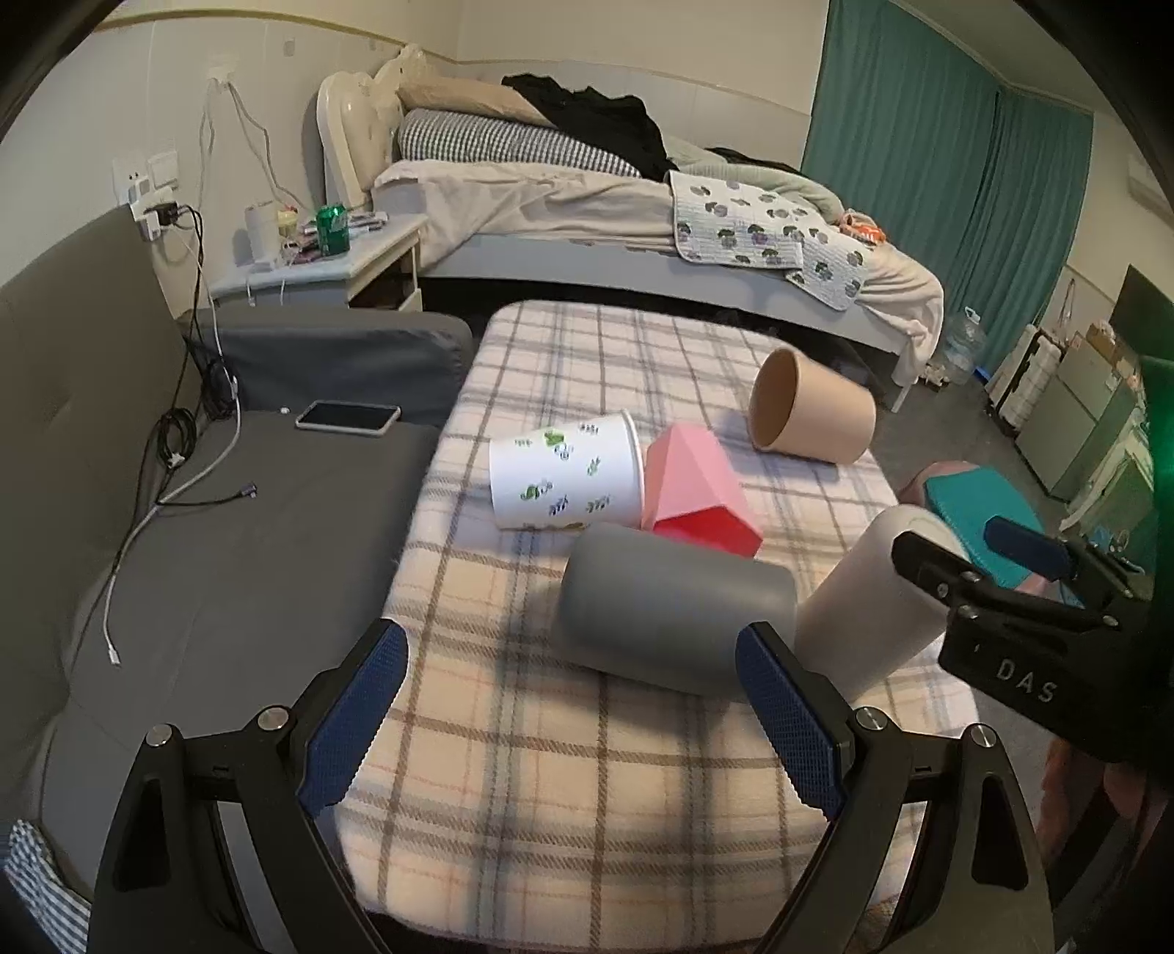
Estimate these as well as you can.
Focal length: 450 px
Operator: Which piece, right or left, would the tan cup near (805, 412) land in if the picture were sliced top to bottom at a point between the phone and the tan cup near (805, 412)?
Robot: right
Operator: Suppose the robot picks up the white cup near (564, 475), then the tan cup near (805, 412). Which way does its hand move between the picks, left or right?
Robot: right
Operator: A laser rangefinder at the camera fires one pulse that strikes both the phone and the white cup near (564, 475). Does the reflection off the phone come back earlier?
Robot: no
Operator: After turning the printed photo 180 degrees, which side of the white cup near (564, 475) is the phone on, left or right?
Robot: right
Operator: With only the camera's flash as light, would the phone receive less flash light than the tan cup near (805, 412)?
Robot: yes
